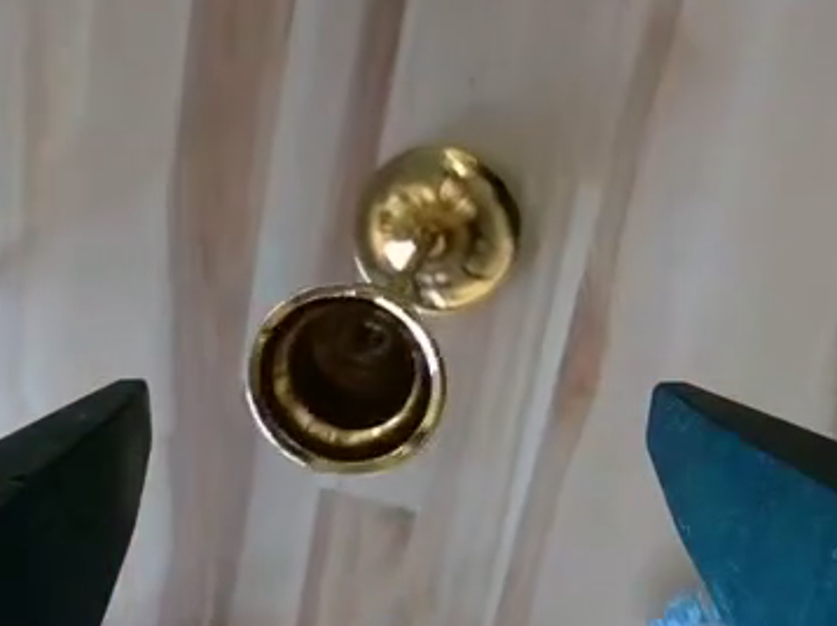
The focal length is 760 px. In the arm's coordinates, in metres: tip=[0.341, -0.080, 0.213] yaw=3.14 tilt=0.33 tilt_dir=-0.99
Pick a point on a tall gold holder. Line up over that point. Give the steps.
Tall gold holder: at (344, 377)
Spot straight below the gripper: (413, 403)
Offset right in the image ≈ -0.012 m
Offset up in the image ≈ 0.004 m
Image right, in the arm's axes = (cos(yaw), sin(yaw)) = (cos(3.14), sin(3.14)) = (-1.000, 0.002)
Image up, in the arm's axes = (-sin(yaw), cos(yaw)) = (-0.002, -1.000)
Move = offset right * image right + offset up * image up = -0.012 * (-1.000, 0.002) + 0.004 * (-0.002, -1.000) = (0.012, -0.004) m
Target = tip + move = (0.341, -0.080) + (0.012, -0.004) = (0.353, -0.084) m
Length of the move = sqrt(0.012^2 + (-0.004)^2) = 0.013 m
Lined up before the move (within 0.02 m)? 0.013 < 0.02, so yes
